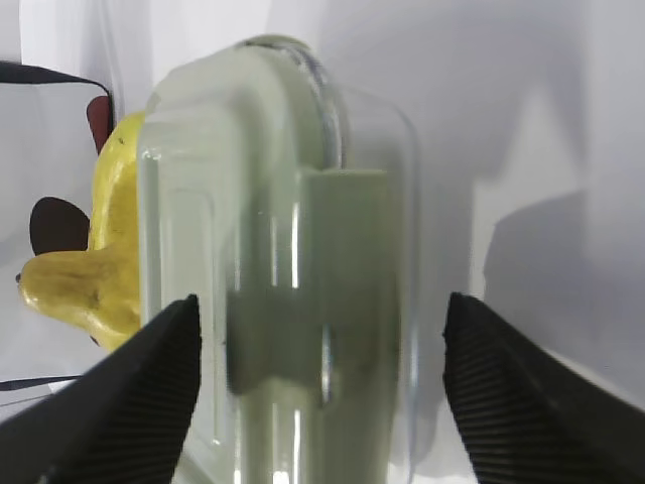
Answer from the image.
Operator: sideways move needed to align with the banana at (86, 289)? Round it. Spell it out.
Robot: Ten centimetres left.
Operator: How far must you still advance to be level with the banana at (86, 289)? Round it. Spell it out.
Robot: Ten centimetres.
